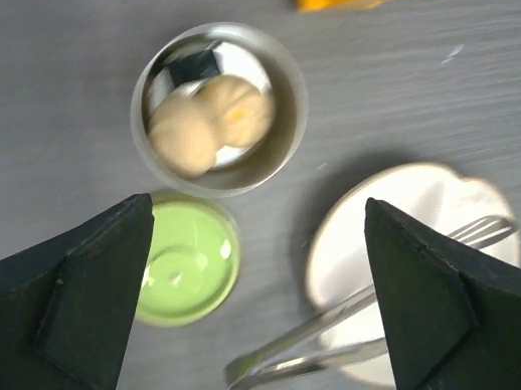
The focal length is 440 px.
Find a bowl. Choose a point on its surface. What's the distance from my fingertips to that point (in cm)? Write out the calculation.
Where the fingertips would meet: pixel (256, 203), depth ≈ 14.9 cm
Bowl: pixel (227, 181), depth ≈ 32.4 cm
Ahead = object depth - fingertip depth = 32.4 - 14.9 = 17.5 cm
Right of the fingertips ≈ -2.5 cm
Down from the fingertips ≈ 0.4 cm
Distance = √(ahead² + right² + down²) = √(17.5² + (-2.5)² + 0.4²) = 17.7 cm
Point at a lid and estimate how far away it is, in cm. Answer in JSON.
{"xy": [194, 258], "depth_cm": 36.3}
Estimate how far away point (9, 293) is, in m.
0.068
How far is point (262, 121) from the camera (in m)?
0.329
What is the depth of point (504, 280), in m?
0.075
